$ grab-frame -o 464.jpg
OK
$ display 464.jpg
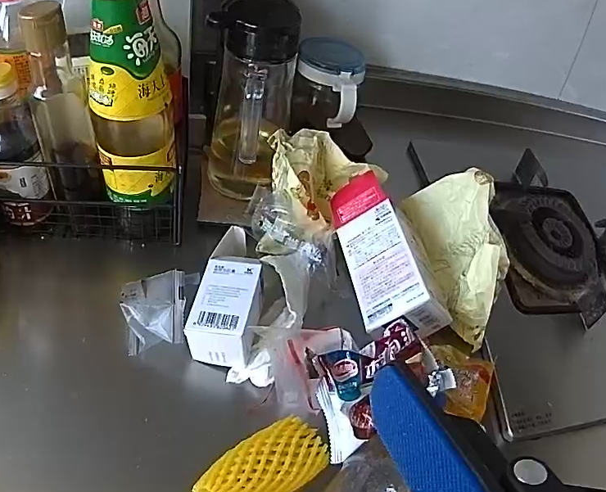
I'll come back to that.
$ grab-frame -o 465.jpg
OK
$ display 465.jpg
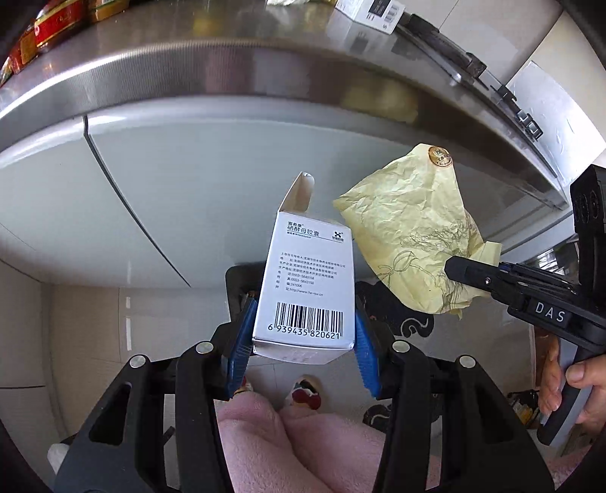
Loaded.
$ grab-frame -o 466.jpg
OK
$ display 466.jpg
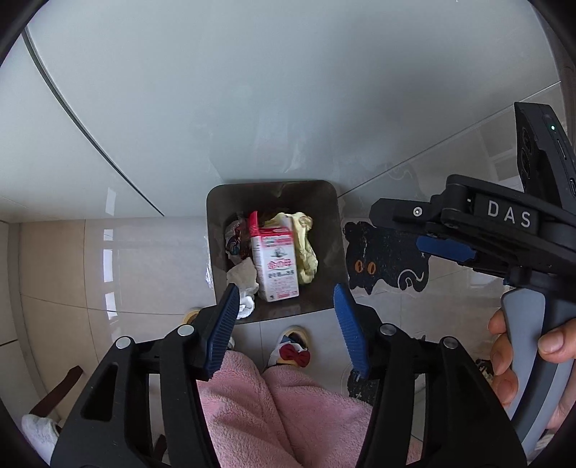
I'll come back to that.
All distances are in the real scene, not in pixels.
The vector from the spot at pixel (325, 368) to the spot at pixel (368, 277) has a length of 36.8cm.
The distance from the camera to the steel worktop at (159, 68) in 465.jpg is 8.2cm.
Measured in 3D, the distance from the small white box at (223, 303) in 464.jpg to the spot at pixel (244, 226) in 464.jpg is 11.9cm.
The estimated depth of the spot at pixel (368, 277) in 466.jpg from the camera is 76.6cm.
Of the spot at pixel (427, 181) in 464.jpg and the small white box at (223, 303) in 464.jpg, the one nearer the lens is the small white box at (223, 303) in 464.jpg.
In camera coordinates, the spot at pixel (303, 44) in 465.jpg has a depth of 9.6cm.
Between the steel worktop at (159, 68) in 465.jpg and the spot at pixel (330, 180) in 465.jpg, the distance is 21.3cm.
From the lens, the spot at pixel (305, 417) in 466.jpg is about 37.5cm away.
